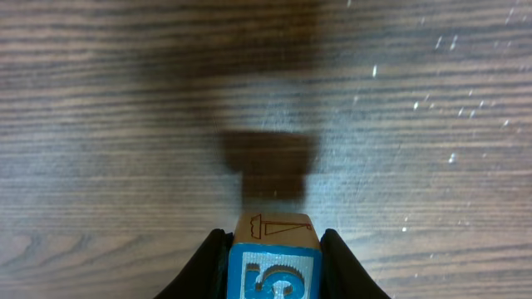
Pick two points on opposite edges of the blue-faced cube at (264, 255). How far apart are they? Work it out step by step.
True size ~ 2.7 cm
Opposite edges: (229, 255), (321, 257)
Apparent size = sqrt((321 - 229)**2 + (257 - 255)**2) = 92 px
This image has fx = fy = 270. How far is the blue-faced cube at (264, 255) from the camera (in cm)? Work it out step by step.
Distance = focal length * true size / apparent size = 270 * 2.7 / 92 = 7.9 cm
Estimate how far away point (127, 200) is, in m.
0.126
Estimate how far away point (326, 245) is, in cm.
8.0
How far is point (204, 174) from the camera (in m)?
0.113
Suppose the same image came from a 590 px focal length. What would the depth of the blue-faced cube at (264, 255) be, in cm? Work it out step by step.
Distance = focal length * true size / apparent size = 590 * 2.7 / 92 = 17.3 cm
